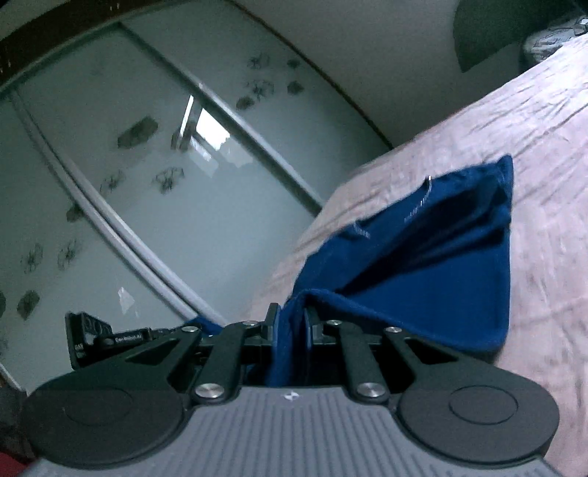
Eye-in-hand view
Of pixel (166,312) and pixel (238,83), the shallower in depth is pixel (166,312).
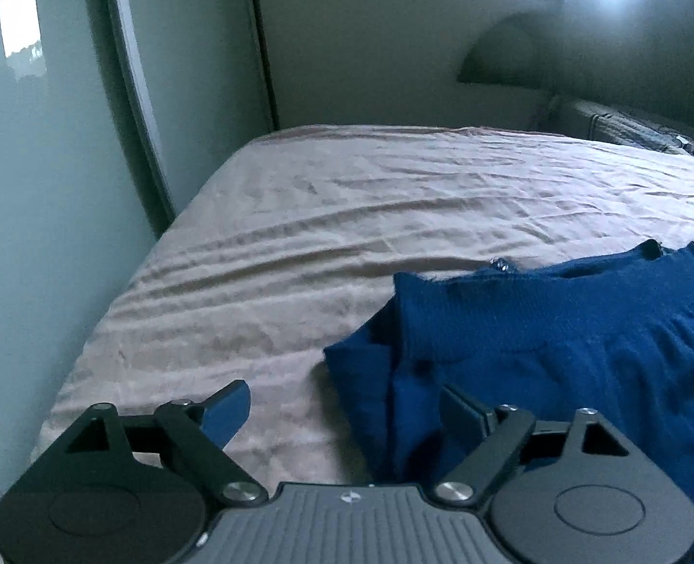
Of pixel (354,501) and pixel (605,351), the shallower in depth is pixel (354,501).
